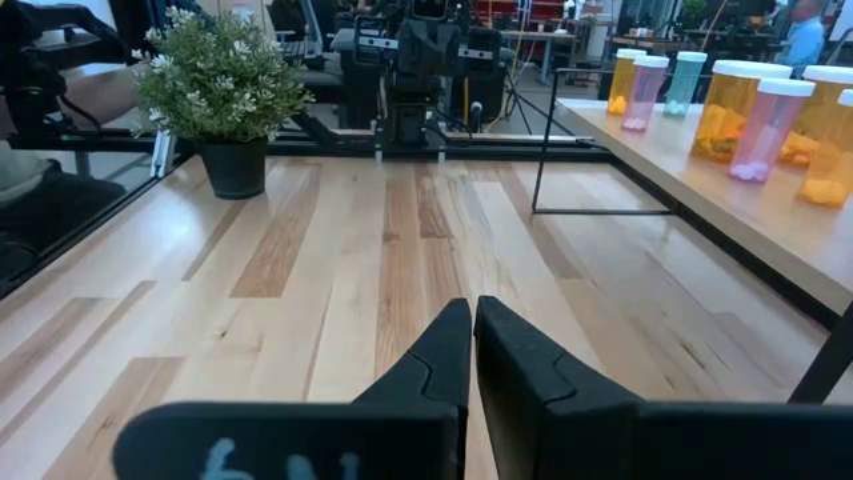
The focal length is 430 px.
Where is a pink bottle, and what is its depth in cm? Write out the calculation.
Position in the image: (783, 94)
Edges: (752, 181), (788, 81)
Size in pixels = sqrt((788 - 752)^2 + (181 - 81)^2) = 106 px
Actual size: about 6.1 cm
Distance = focal length * actual size / size in pixels = 430 * 6.1 / 106 = 24.7 cm
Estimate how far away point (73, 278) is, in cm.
39.6
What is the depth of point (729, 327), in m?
0.384
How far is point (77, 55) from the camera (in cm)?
73.3
